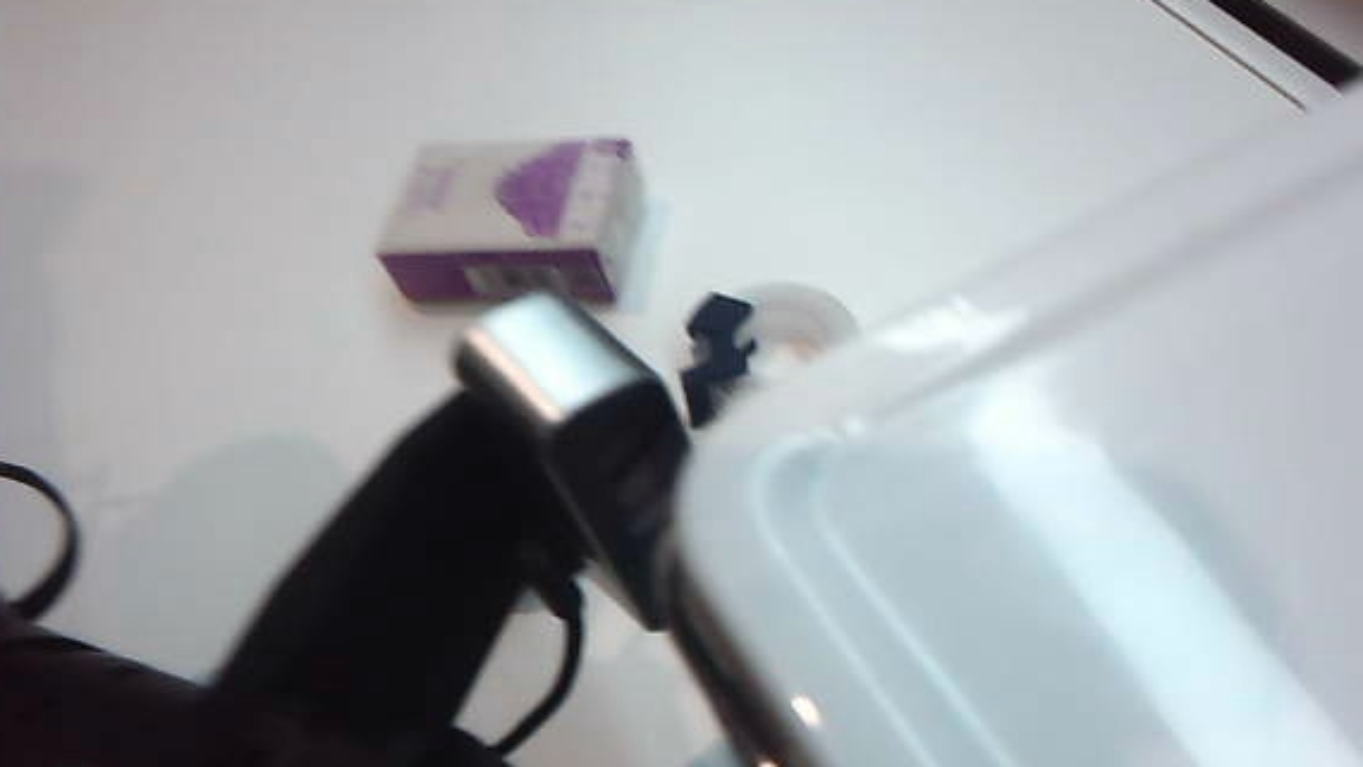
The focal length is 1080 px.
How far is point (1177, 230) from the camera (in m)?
0.121
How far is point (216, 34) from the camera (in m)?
0.501
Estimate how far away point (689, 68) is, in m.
0.427
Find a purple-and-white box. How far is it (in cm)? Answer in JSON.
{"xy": [496, 221], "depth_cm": 34.4}
